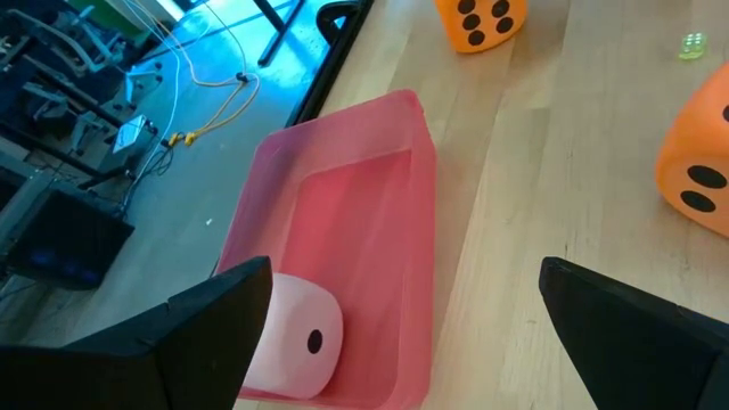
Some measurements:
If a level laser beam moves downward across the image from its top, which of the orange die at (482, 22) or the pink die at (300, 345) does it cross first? The orange die
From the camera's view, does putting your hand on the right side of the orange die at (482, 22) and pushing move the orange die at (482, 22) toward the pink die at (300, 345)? Yes
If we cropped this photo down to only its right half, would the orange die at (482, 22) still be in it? Yes
